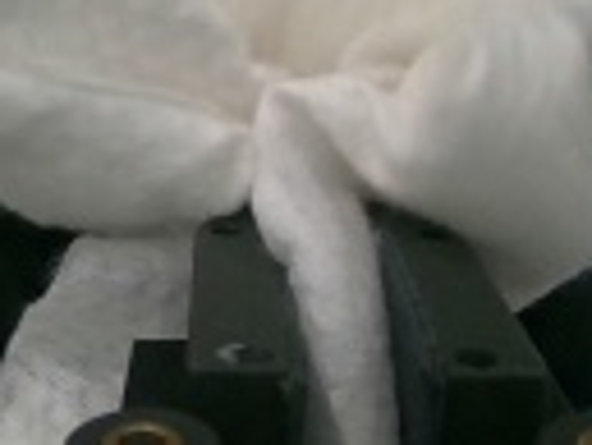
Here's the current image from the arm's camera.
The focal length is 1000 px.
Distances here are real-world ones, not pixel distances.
1. how far apart the spot at pixel (562,38) and the spot at pixel (43,181)
5.7 centimeters
2. Could you estimate how far the spot at pixel (562,121) is from the camera?
I'd say 10.4 centimeters.
3. Camera-to-spot at pixel (534,263) range?
About 12.1 centimeters.
4. I'm trying to tell which is farther from the camera, the spot at pixel (172,392) or the spot at pixel (43,181).
Probably the spot at pixel (43,181).
